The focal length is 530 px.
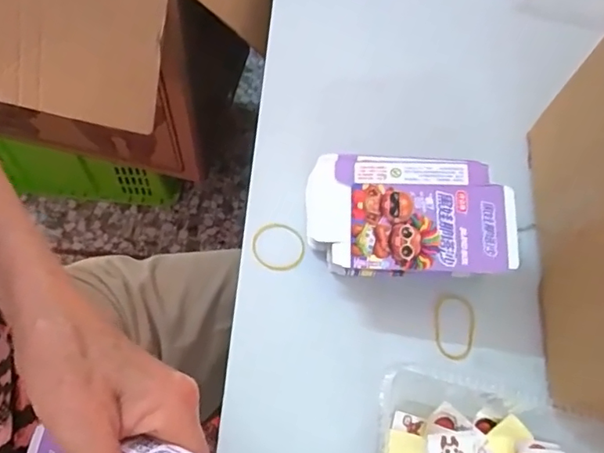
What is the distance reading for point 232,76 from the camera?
1.32 meters

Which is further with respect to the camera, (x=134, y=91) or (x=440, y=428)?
(x=134, y=91)

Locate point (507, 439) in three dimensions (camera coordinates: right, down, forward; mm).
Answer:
(143, 148, 380)

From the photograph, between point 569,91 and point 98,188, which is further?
point 98,188

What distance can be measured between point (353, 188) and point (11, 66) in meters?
0.48

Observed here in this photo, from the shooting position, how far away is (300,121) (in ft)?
2.20

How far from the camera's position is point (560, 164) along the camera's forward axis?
459mm

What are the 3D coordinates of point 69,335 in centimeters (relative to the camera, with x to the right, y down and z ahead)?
(-10.5, 4.9, 23.5)

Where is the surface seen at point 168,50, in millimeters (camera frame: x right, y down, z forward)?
(-192, -253, 749)

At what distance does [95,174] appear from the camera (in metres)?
1.17

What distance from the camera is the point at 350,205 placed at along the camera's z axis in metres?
0.41

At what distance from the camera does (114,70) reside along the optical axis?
0.63 meters

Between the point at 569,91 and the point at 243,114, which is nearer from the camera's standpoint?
the point at 569,91

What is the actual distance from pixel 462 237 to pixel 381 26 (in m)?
0.32

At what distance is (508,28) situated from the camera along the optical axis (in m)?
0.59

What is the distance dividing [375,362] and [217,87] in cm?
107.0

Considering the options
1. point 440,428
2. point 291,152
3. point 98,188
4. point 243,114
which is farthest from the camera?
point 243,114

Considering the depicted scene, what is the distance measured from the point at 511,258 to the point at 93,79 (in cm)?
51.6

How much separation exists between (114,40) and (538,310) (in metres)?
0.53

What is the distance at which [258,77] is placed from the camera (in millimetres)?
1364

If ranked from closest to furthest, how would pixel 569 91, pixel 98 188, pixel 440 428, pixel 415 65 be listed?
pixel 440 428, pixel 569 91, pixel 415 65, pixel 98 188

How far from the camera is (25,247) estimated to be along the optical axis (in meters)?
0.27

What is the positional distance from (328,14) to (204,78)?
0.78 metres
